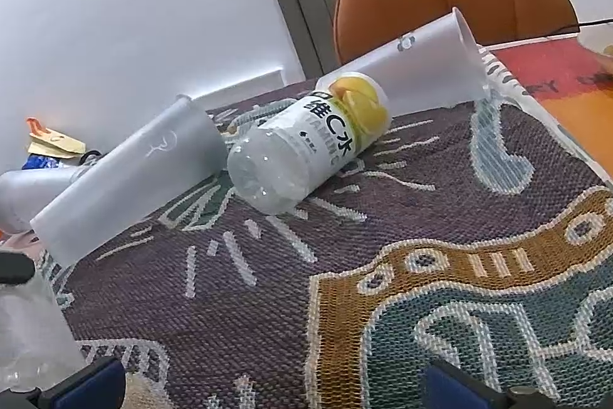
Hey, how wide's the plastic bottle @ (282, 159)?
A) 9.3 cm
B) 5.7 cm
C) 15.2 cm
B) 5.7 cm
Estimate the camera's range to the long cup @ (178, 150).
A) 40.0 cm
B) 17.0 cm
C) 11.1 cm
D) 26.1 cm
A) 40.0 cm
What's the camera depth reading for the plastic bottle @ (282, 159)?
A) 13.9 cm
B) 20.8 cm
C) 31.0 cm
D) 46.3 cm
C) 31.0 cm
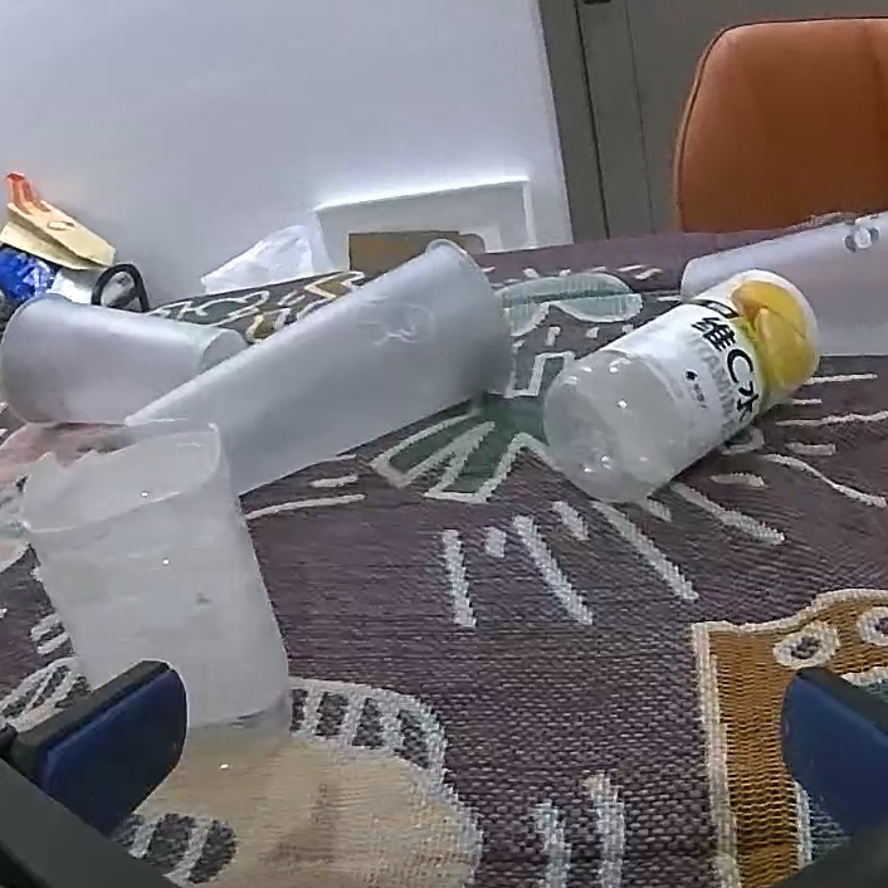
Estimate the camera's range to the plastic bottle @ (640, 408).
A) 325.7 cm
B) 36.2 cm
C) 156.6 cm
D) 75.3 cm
B) 36.2 cm
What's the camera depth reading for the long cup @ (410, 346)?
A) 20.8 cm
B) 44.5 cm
B) 44.5 cm
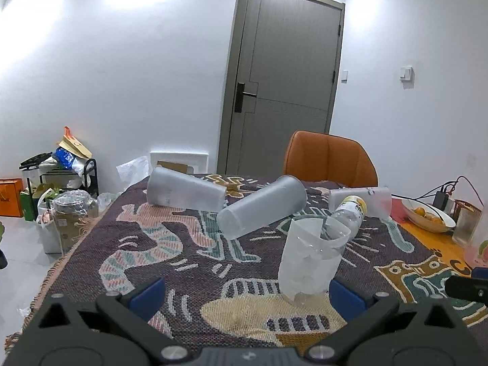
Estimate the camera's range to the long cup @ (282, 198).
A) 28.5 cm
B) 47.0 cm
B) 47.0 cm
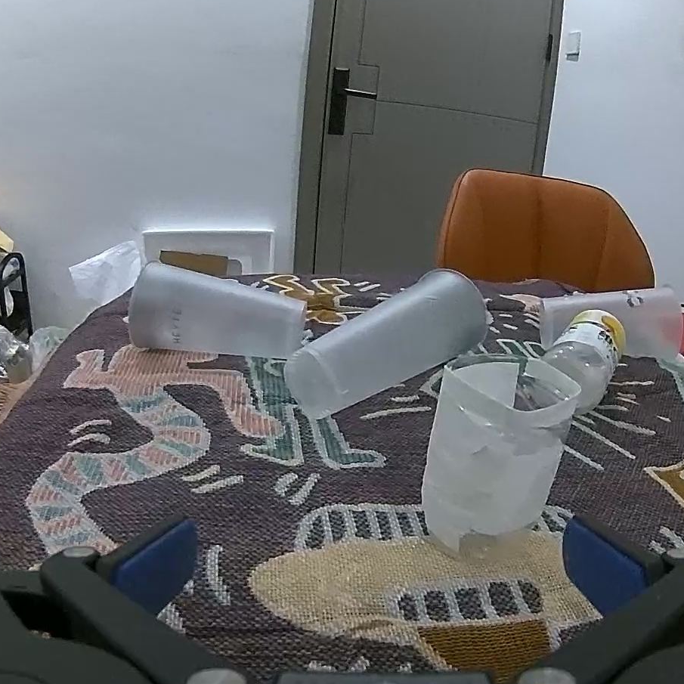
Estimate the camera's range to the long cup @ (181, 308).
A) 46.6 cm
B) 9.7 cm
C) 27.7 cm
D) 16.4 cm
A) 46.6 cm
